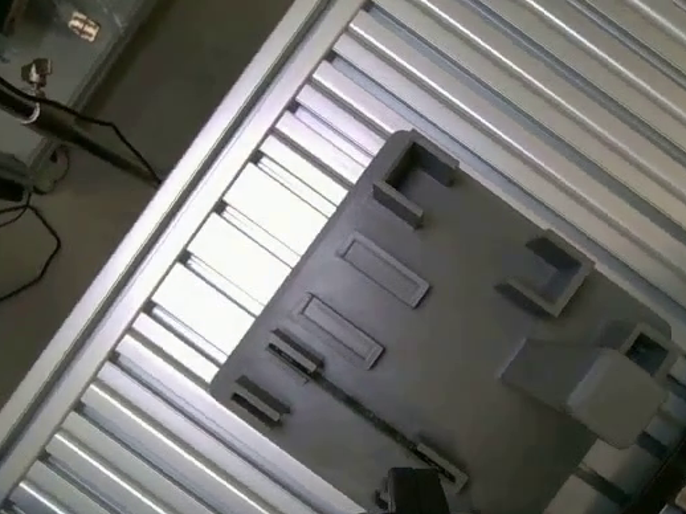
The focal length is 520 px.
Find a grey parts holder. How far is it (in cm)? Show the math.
Location: (384, 357)
Edge pixels: (303, 256), (581, 458)
Size in the image = √((581 − 303)² + (458 − 256)²) = 344 px
True size ≈ 21.6 cm
Distance = focal length × true size / size in the image = 520 × 21.6 / 344 = 32.7 cm
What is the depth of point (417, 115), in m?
0.337
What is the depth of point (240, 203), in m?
0.336
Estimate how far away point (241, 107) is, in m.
0.334
